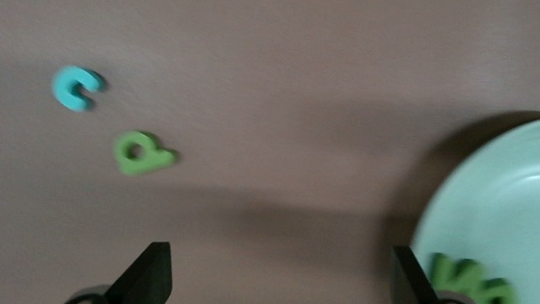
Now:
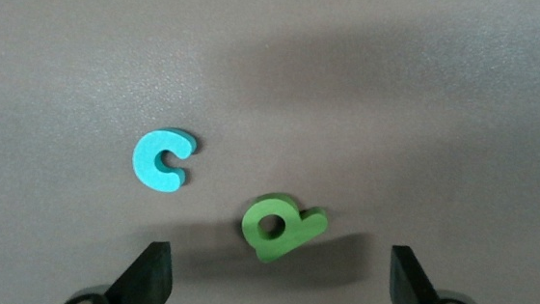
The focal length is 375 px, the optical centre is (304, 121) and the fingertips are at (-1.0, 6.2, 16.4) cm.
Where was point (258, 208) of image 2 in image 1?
[128, 137]
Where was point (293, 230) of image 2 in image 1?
[149, 158]
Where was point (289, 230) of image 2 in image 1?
[146, 158]
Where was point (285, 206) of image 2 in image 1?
[148, 140]
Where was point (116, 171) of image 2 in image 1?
[41, 86]
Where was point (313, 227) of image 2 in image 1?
[164, 160]
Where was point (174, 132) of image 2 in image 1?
[87, 71]
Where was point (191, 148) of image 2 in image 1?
[97, 86]
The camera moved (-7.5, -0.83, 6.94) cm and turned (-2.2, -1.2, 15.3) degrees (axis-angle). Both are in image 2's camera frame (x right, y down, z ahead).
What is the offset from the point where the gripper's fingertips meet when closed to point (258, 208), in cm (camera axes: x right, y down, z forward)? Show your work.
Match in image 1: (128, 137)
Lens distortion: small
With the camera's turn undone = (128, 137) rotated by (2.2, 1.2, -15.3) degrees = (146, 167)
Shift in x = 146 − 258 = -112 px
Pixels from centre = 146 − 304 = -158 px
Depth = (focal length × move right − pixels from centre × move ahead) ÷ shift = (375 × (-7.5) − (-158) × 6.94) ÷ (-112) = (-2812.5 − (-1096.52)) ÷ (-112) = -1715.98 ÷ (-112) = 15.3 cm
Right of the camera = (x − centre x) × depth ÷ focal length = (258 − 304) × 15.3 ÷ 375 = -1.9 cm
Down from the camera = (y − centre y) × depth ÷ focal length = (208 − 121) × 15.3 ÷ 375 = 3.5 cm
Offset = (right, down, depth) − fingertips = (-1.9, 3.5, 15.3) − (-1.0, 6.2, 16.4) = (-0.9, -2.7, -1.1) cm
Between the fingers? no
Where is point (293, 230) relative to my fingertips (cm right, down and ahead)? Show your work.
Match in image 1: (149, 158)
Lens distortion: small
With the camera's turn undone = (149, 158) rotated by (2.2, 1.2, -15.3) degrees = (172, 181)
Shift in x = 172 − 293 = -121 px
Pixels from centre = 172 − 304 = -132 px
Depth = (focal length × move right − pixels from centre × move ahead) ÷ shift = (375 × (-7.5) − (-132) × 6.94) ÷ (-121) = (-2812.5 − (-916.08)) ÷ (-121) = -1896.42 ÷ (-121) = 15.7 cm
Right of the camera = (x − centre x) × depth ÷ focal length = (293 − 304) × 15.7 ÷ 375 = -0.5 cm
Down from the camera = (y − centre y) × depth ÷ focal length = (230 − 121) × 15.7 ÷ 375 = 4.6 cm
Offset = (right, down, depth) − fingertips = (-0.5, 4.6, 15.7) − (-1.0, 6.2, 16.4) = (0.5, -1.6, -0.7) cm
Between the fingers? maybe
